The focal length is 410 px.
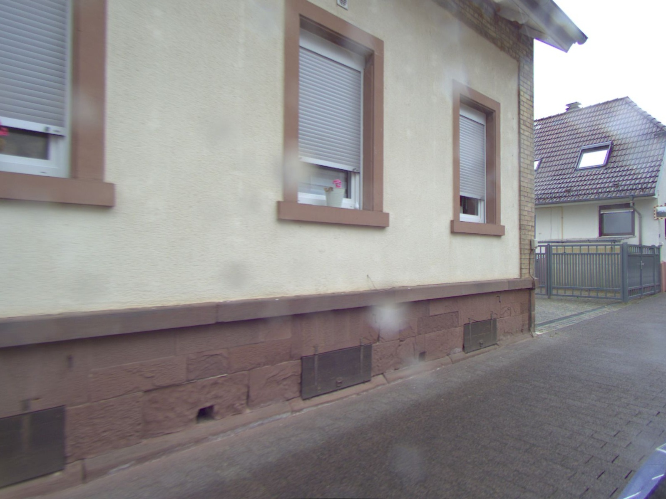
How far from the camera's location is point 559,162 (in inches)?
756

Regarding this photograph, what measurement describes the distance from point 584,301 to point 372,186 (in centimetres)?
1033

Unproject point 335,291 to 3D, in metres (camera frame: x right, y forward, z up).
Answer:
(0.02, 4.10, -0.40)

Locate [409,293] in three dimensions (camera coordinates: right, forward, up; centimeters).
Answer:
(89, 478, -49)

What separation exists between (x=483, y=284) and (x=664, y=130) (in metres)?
16.0

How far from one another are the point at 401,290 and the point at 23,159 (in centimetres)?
358

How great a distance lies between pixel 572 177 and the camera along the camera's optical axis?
17.9m

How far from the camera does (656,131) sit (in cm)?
1673

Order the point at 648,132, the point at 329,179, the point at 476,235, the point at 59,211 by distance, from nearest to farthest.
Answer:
the point at 59,211 → the point at 329,179 → the point at 476,235 → the point at 648,132

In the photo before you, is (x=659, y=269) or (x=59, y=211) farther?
(x=659, y=269)

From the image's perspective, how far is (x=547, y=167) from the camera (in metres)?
19.5

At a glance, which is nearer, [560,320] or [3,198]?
[3,198]

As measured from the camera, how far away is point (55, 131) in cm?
278

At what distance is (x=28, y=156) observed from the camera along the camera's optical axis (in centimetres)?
273

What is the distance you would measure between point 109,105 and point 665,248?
1876 centimetres

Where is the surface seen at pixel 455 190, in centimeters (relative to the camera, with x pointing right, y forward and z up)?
(169, 565, 78)

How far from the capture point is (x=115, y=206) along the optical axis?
2880mm

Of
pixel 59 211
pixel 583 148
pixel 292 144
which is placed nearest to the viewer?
pixel 59 211

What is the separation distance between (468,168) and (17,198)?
5.45 m

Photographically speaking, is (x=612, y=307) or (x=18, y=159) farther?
(x=612, y=307)

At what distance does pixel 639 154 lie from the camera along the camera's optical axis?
16504 mm

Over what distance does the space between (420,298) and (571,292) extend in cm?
1199

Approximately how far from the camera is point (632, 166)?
53.5 ft
